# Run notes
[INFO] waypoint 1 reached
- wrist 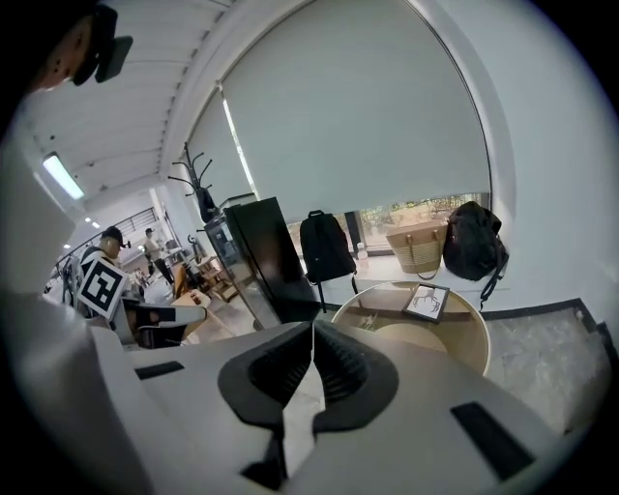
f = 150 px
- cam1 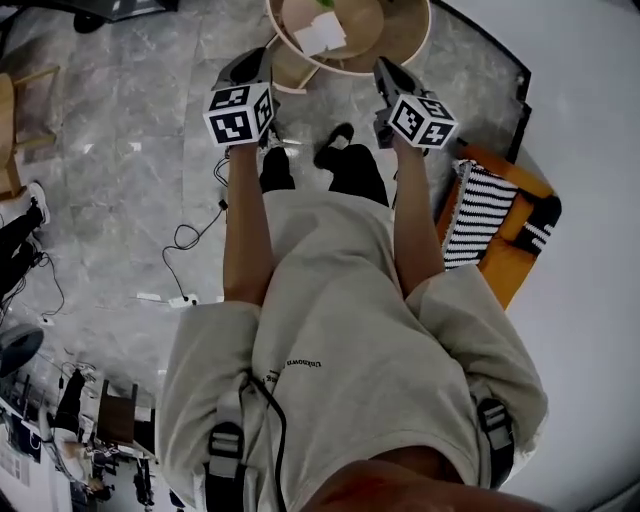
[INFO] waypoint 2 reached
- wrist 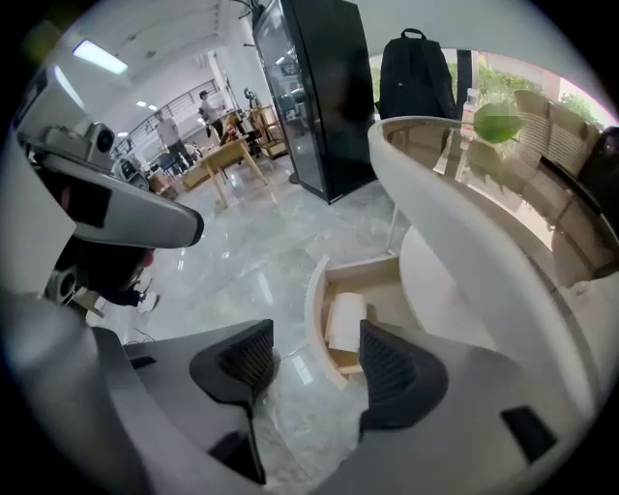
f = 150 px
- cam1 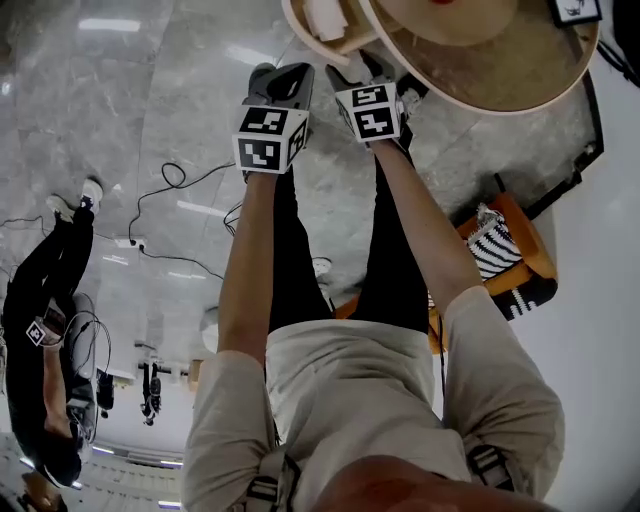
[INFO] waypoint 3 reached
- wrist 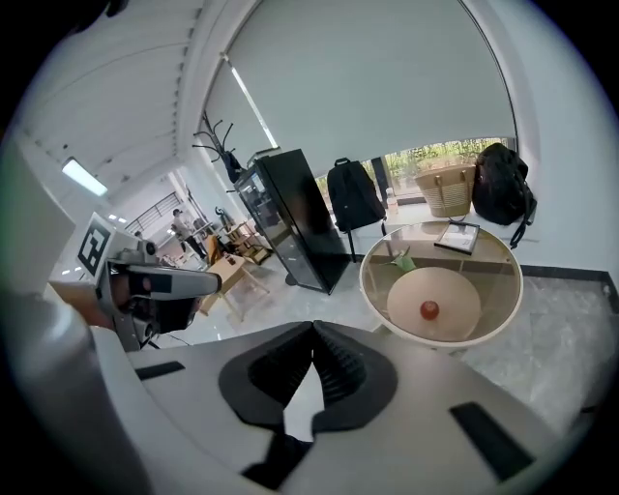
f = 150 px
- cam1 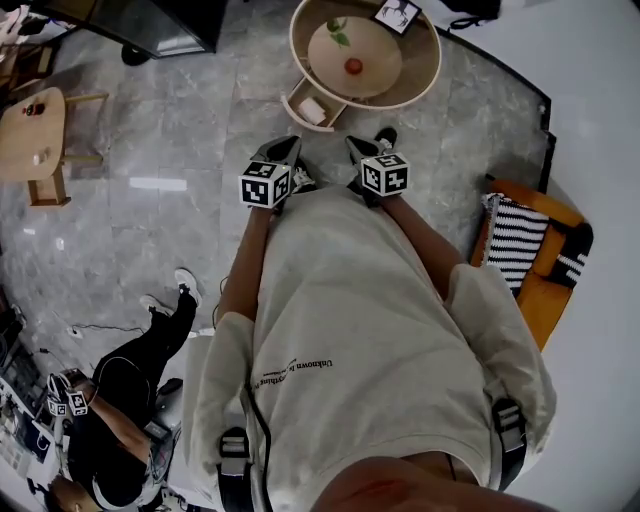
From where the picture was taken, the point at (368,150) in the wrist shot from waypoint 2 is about 79.4 centimeters away.
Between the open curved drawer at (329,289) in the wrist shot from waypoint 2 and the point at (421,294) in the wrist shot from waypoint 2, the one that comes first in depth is the point at (421,294) in the wrist shot from waypoint 2.
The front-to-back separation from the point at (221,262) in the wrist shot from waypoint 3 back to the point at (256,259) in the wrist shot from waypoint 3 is 52.7 centimeters.
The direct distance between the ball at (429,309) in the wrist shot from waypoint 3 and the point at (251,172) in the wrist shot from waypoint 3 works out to 116.0 centimeters.
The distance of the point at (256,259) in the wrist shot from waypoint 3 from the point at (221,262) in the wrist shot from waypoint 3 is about 63.7 centimeters.
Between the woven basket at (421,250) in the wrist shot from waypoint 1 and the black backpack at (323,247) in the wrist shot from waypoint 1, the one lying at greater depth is the black backpack.
